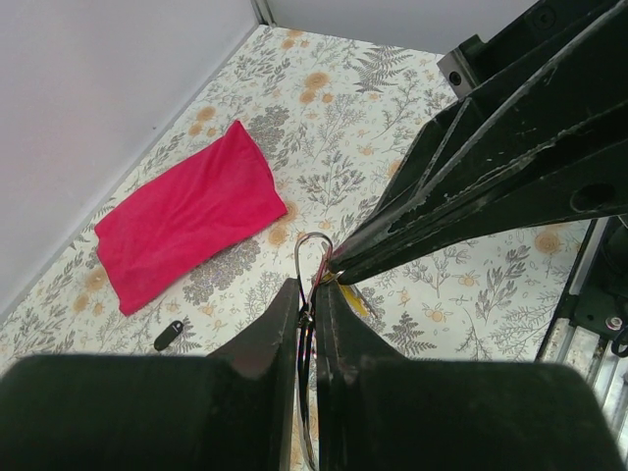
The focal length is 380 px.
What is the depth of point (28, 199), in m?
0.611
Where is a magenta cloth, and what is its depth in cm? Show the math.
Location: (185, 211)
Opposite edges: (106, 270), (267, 163)
Size in the image = √((267 - 106)² + (270 - 163)²) = 193 px
Real size ≈ 29.6 cm
Depth = focal length · real size / size in the image = 380 · 29.6 / 193 = 58.3 cm
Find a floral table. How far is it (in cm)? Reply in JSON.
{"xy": [392, 108], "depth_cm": 61.5}
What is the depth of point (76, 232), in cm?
67.2
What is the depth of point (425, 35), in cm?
67.8
